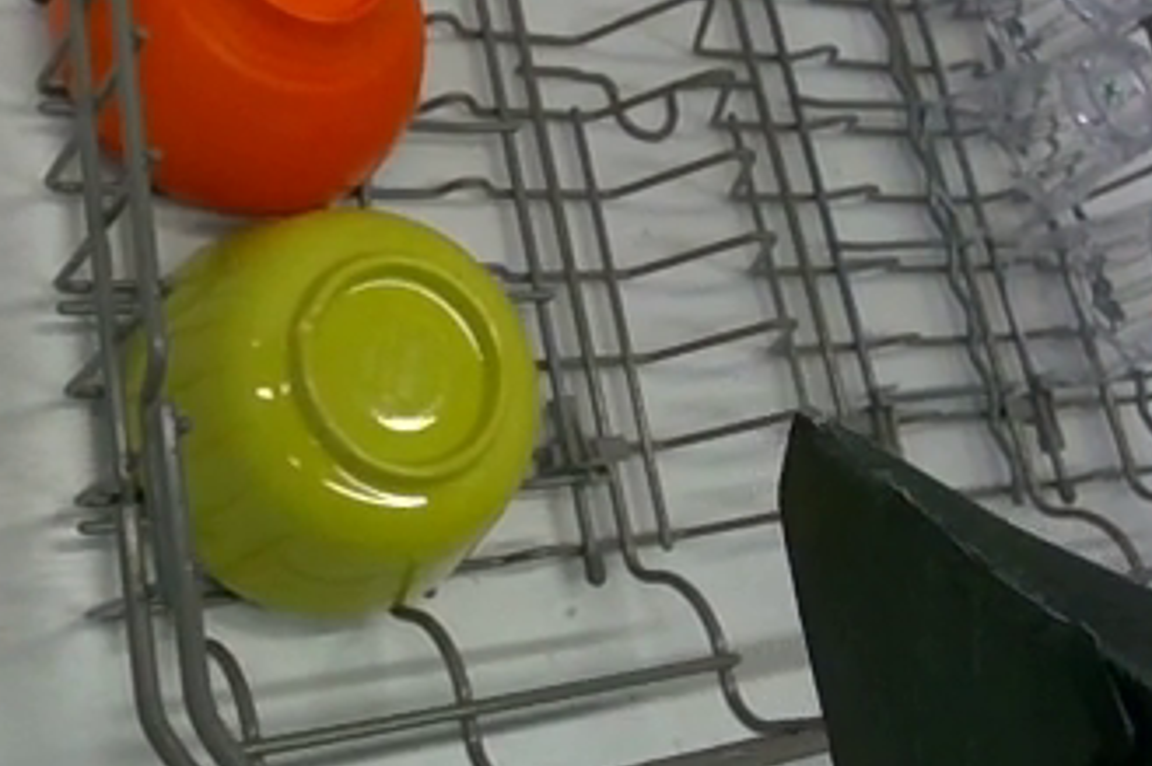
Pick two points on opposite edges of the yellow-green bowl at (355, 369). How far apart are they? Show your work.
Real size ≈ 10.3 cm
Edge pixels: (324, 211), (389, 604)
Size in the image = √((389 - 324)² + (604 - 211)²) = 398 px
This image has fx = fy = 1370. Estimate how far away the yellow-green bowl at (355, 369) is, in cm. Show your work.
Depth = focal length × real size / size in the image = 1370 × 10.3 / 398 = 35.5 cm
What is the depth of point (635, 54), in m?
0.493
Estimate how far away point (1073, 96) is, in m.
0.484
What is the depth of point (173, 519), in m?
0.277
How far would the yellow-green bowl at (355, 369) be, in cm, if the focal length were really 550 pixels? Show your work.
Depth = focal length × real size / size in the image = 550 × 10.3 / 398 = 14.2 cm
